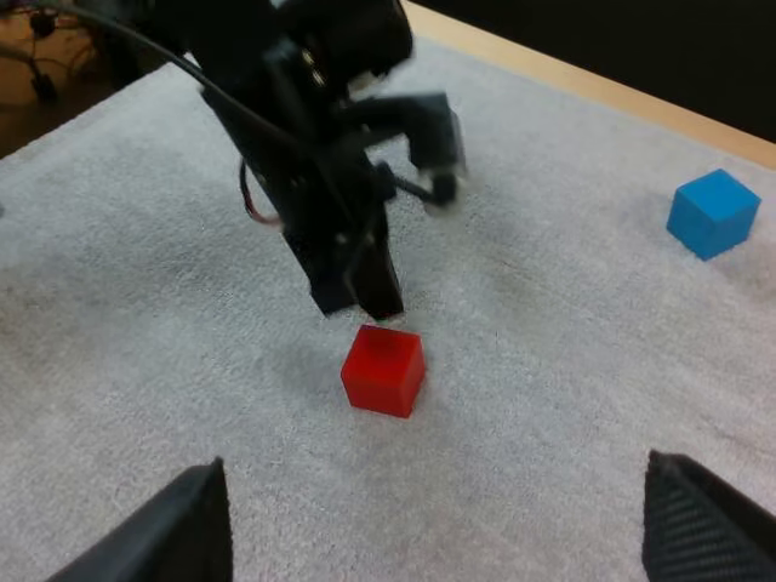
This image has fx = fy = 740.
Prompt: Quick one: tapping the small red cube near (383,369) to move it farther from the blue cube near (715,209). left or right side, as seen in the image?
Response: right

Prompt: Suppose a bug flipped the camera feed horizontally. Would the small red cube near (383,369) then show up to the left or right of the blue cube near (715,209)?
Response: right

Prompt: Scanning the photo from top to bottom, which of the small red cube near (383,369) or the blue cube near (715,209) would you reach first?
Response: the blue cube

